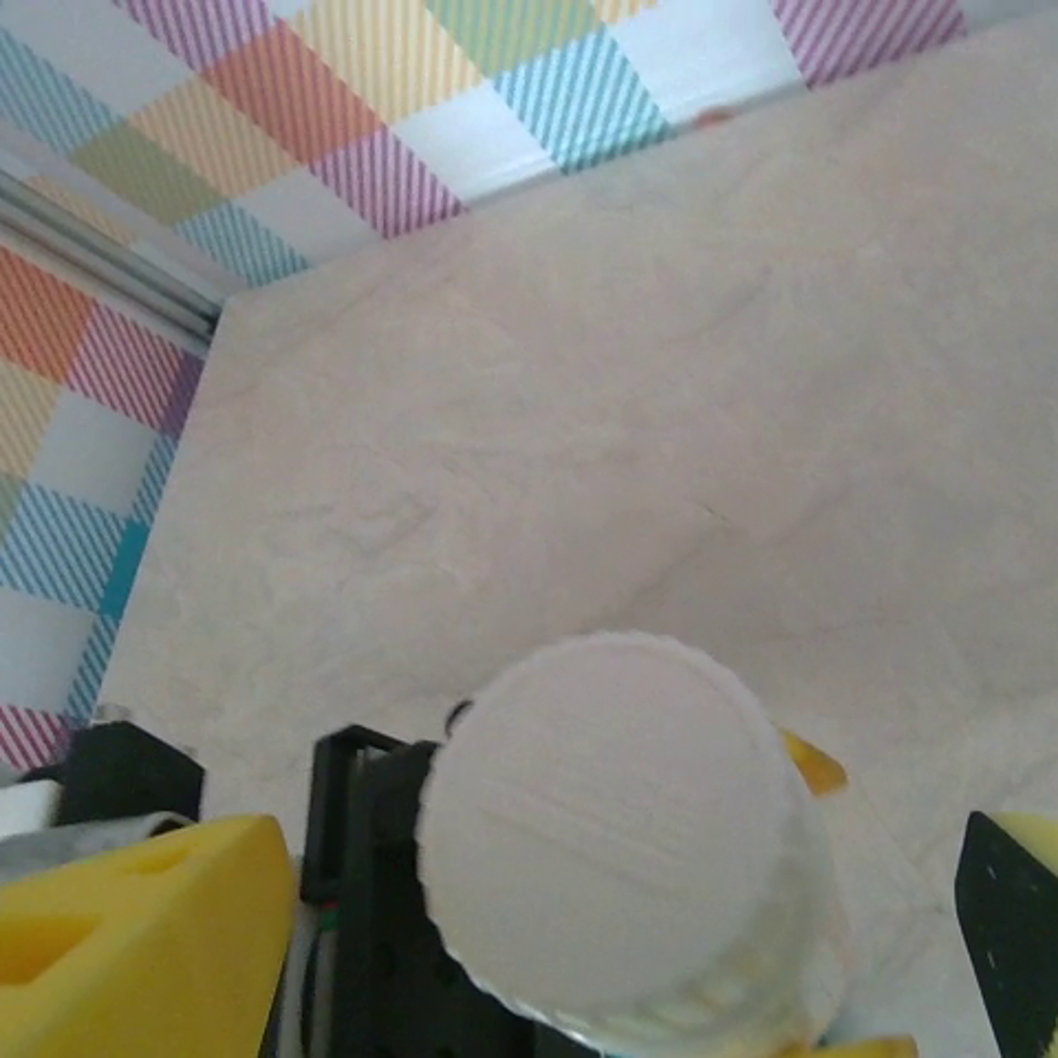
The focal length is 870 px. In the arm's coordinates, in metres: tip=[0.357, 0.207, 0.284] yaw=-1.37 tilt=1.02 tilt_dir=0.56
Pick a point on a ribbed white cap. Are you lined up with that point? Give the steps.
Ribbed white cap: pixel (611, 827)
Spot straight below the gripper: (625, 858)
Gap right in the picture ≈ 0.003 m
Gap up in the picture ≈ 0.003 m
Picture right, in the arm's axes = (cos(yaw), sin(yaw)) = (cos(-1.37), sin(-1.37)) = (0.199, -0.980)
Picture up, in the arm's axes = (-sin(yaw), cos(yaw)) = (0.980, 0.199)
Move = gap right × picture right + gap up × picture up = 0.003 × (0.199, -0.980) + 0.003 × (0.980, 0.199) = (0.004, -0.002) m
Goal = tip + move = (0.357, 0.207) + (0.004, -0.002) = (0.361, 0.205) m
Length of the move = √(0.004² + (-0.002)²) = 0.004 m
Lined up (within 0.02 m)? 0.004 < 0.02, so yes
